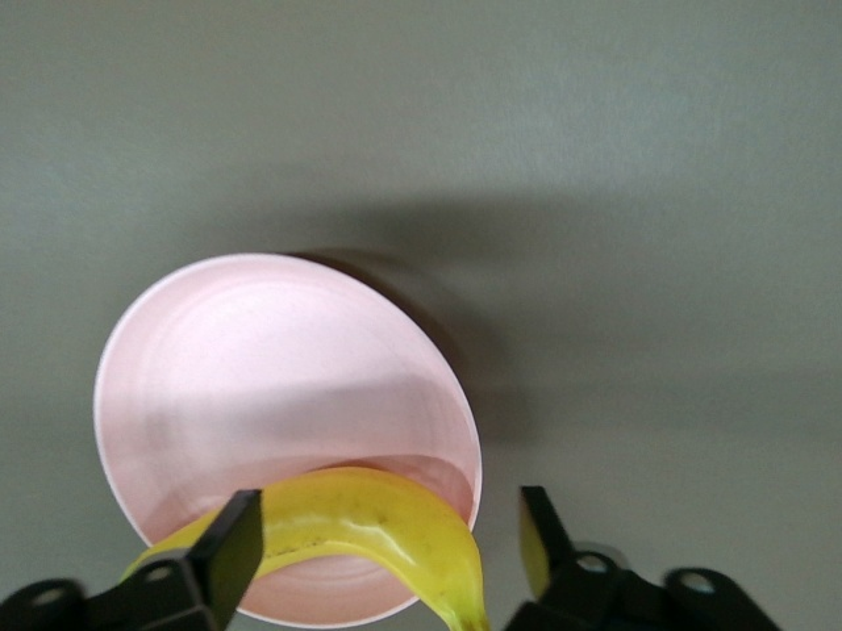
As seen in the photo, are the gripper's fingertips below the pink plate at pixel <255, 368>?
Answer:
Yes.
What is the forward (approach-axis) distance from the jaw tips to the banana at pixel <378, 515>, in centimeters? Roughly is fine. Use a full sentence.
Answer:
The gripper's remaining advance to be level with the banana at pixel <378, 515> is 5 centimeters.
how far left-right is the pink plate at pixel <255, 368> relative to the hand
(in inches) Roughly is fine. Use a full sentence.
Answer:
Lining my fingers up with the pink plate at pixel <255, 368> takes a sideways move of 3 inches to the left.
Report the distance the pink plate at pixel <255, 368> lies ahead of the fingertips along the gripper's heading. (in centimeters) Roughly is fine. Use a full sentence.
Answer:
Projected onto the approach axis, the distance from the fingertips to the pink plate at pixel <255, 368> comes to 10 centimeters.
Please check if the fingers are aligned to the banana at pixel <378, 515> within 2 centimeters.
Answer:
no
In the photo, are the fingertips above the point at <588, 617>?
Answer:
Yes.
